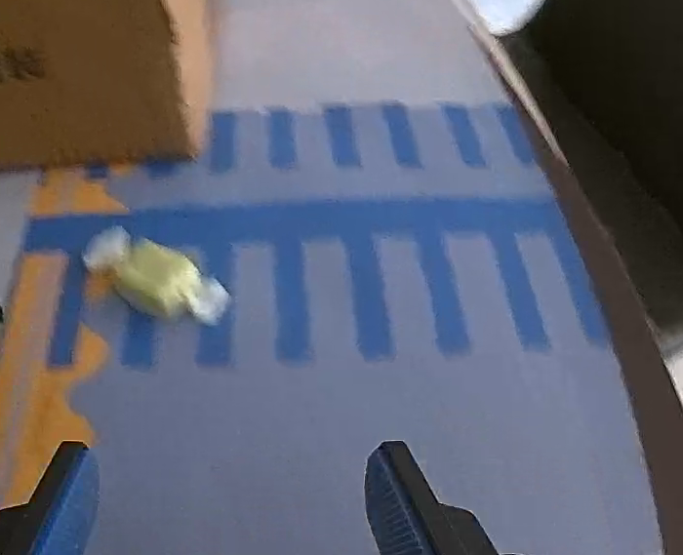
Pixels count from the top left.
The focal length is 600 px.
- direct distance the surface at (x=394, y=533)–the surface at (x=45, y=363): 4.7 in
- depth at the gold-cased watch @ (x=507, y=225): not in the image
- true distance the surface at (x=600, y=378) to the surface at (x=78, y=539): 5.9 in
- camera depth of the mat @ (x=273, y=451): 6.0 in
